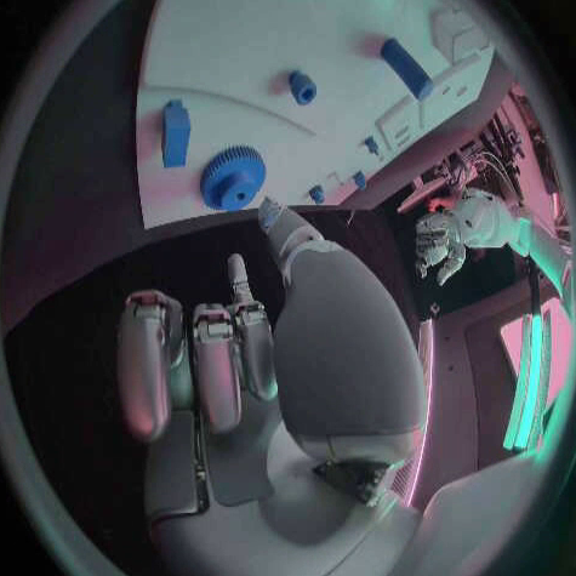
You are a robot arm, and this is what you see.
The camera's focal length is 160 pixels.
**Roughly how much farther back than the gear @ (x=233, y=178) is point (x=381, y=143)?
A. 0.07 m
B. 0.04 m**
A

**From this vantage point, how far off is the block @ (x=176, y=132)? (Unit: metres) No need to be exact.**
0.05 m

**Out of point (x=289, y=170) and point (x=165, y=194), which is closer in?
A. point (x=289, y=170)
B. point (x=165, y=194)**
B

